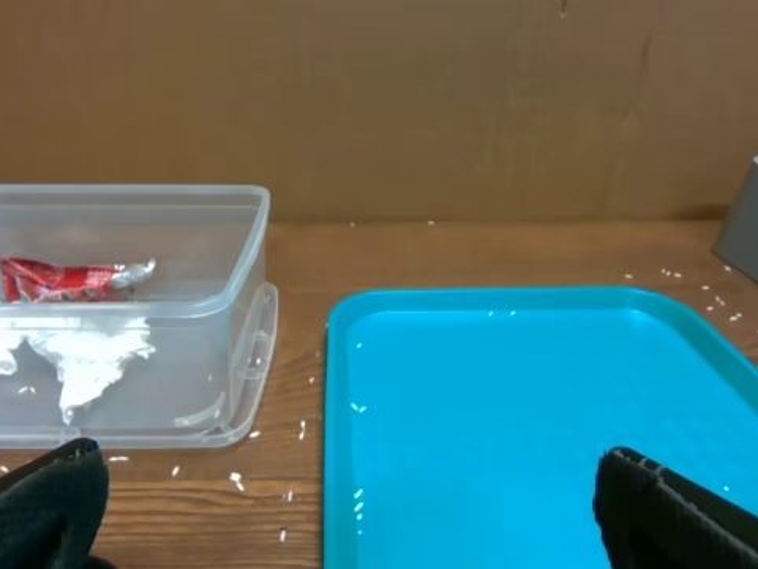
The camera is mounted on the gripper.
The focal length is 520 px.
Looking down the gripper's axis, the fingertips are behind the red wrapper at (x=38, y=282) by 12 inches.
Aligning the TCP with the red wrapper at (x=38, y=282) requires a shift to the left.
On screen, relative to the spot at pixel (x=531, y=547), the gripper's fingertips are higher.
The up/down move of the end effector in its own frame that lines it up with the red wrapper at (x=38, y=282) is 4 inches down.
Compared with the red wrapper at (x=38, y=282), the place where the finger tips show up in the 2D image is lower.
